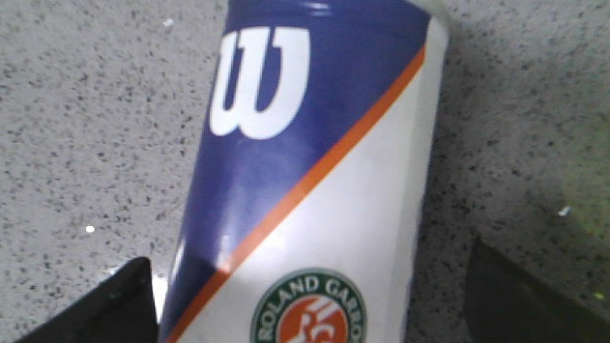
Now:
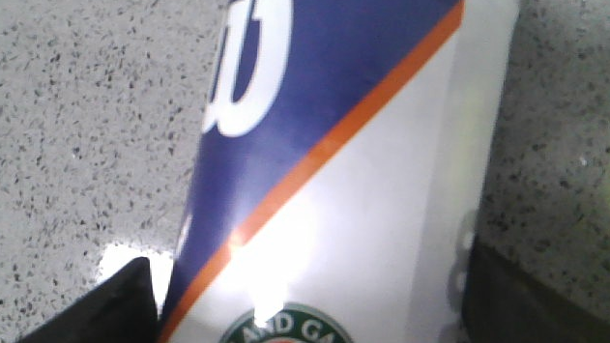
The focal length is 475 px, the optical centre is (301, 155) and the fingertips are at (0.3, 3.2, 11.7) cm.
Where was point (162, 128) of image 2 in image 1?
[175, 135]
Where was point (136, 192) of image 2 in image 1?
[152, 189]
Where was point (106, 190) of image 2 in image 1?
[127, 188]
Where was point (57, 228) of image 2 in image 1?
[83, 222]
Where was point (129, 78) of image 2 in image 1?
[146, 93]
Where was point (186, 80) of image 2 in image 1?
[195, 94]
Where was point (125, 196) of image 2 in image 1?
[142, 193]
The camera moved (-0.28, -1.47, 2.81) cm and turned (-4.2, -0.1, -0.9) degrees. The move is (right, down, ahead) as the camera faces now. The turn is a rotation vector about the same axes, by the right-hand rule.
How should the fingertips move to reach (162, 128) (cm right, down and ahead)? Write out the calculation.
In image 1: (175, 135)
Lens distortion: small
Corrected for the turn = (175, 135) rotated by (4.2, 0.1, 0.9) degrees = (176, 98)
Disparity in y = 98 − 128 = -30 px
Pixels from centre = 98 − 155 = -57 px
Depth = (focal length × move down − pixels from centre × move ahead) ÷ disparity = (475 × (-1.47) − (-57) × 2.81) ÷ (-30) = (-698.25 − (-160.17)) ÷ (-30) = -538.08 ÷ (-30) = 17.9 cm
Right of the camera = (x − centre x) × depth ÷ focal length = (162 − 301) × 17.9 ÷ 475 = -5.2 cm
Down from the camera = (y − centre y) × depth ÷ focal length = (128 − 155) × 17.9 ÷ 475 = -1.0 cm
From the fingertips = (right, down, depth) − fingertips = (-5.2, -1.0, 17.9) − (0.3, 3.2, 11.7) = (-5.5, -4.2, 6.2) cm
Between the fingers? no
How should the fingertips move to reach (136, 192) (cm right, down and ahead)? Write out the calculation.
In image 1: (152, 189)
Lens distortion: small
Corrected for the turn = (152, 189) rotated by (4.2, 0.1, 0.9) degrees = (153, 152)
Disparity in y = 152 − 192 = -40 px
Pixels from centre = 152 − 155 = -3 px
Depth = (focal length × move down − pixels from centre × move ahead) ÷ disparity = (475 × (-1.47) − (-3) × 2.81) ÷ (-40) = (-698.25 − (-8.43)) ÷ (-40) = -689.82 ÷ (-40) = 17.2 cm
Right of the camera = (x − centre x) × depth ÷ focal length = (136 − 301) × 17.2 ÷ 475 = -6.0 cm
Down from the camera = (y − centre y) × depth ÷ focal length = (192 − 155) × 17.2 ÷ 475 = 1.3 cm
From the fingertips = (right, down, depth) − fingertips = (-6.0, 1.3, 17.2) − (0.3, 3.2, 11.7) = (-6.3, -1.9, 5.5) cm
Between the fingers? no
